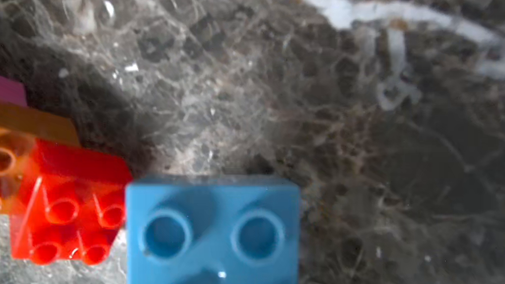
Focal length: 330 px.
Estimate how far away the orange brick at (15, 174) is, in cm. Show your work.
Physical size ≈ 3.4 cm
Edges: (7, 213), (31, 109)
Size in pixels = √((31 - 7)² + (213 - 109)²) = 107 px
Depth = focal length × physical size / size in pixels = 330 × 3.4 / 107 = 10.5 cm
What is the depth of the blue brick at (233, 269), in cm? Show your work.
Physical size ≈ 3.4 cm
Edges: (128, 269), (297, 270)
Size in pixels = √((297 - 128)² + (270 - 269)²) = 169 px
Depth = focal length × physical size / size in pixels = 330 × 3.4 / 169 = 6.6 cm
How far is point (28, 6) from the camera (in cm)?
12.6
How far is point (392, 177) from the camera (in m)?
0.101
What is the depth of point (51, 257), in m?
0.112
